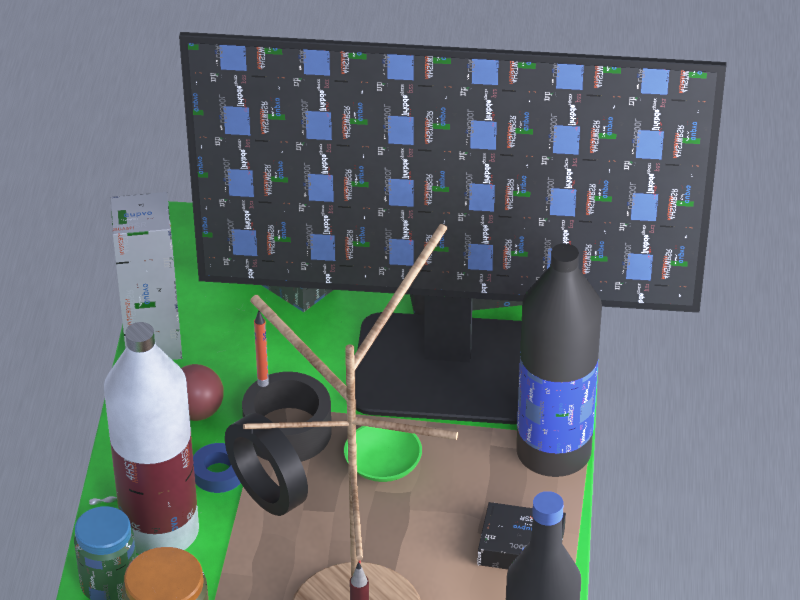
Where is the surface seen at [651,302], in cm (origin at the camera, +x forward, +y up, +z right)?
(292.4, -0.3, 29.2)

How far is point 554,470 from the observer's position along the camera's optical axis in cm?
290.3

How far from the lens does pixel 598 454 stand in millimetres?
3909

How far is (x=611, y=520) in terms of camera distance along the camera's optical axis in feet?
12.50

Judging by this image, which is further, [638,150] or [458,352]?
[458,352]

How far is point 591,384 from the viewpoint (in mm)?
2832

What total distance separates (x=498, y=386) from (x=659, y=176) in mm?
363

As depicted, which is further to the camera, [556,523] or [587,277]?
[587,277]

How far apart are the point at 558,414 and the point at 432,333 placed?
9.30 inches

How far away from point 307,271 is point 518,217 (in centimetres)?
26.5

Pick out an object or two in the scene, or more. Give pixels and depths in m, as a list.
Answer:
- monitor (463, 157): 2.800 m
- bottle (558, 368): 2.788 m

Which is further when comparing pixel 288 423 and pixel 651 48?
pixel 651 48

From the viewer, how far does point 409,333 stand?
307.1 centimetres

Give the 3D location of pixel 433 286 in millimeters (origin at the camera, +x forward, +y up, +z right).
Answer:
(2940, 16, 39)

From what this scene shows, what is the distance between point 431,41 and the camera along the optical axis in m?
4.66

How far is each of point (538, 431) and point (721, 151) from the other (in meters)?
1.67

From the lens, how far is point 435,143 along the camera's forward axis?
279.0 cm

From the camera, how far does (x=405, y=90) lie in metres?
2.74
